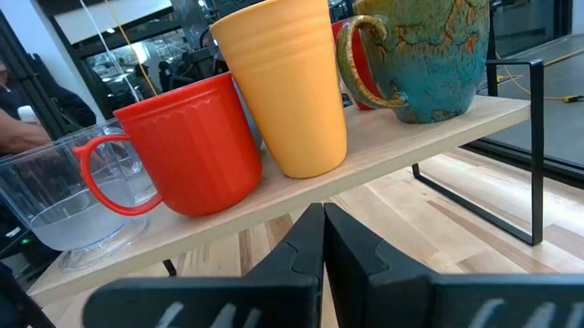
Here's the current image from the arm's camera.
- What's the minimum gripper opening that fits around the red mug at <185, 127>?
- 11.1 cm.
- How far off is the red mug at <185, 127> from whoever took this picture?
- 18.6 cm.
